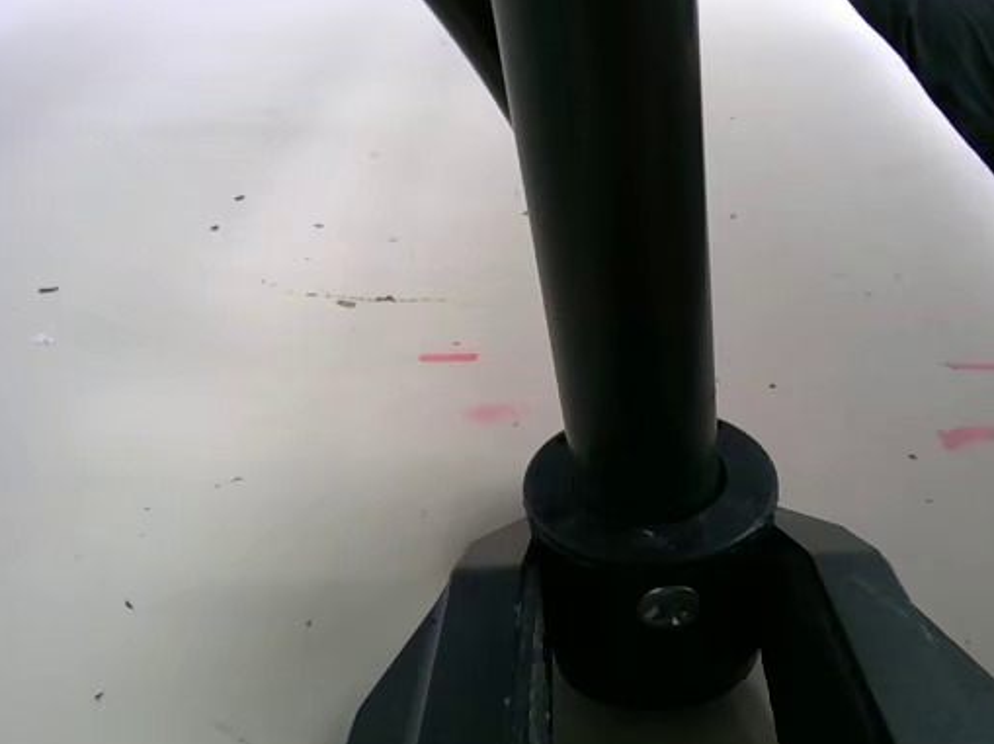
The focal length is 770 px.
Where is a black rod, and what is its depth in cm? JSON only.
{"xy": [602, 65], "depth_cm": 5.8}
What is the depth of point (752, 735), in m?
0.09
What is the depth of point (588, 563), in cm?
7.6
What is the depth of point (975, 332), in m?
0.15
